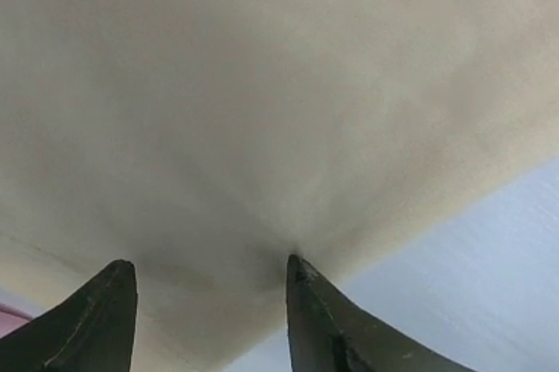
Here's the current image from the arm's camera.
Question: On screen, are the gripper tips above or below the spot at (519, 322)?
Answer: above

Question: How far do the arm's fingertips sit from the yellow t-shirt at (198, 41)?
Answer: 6.3 cm

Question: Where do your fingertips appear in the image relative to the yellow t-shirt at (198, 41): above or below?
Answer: below

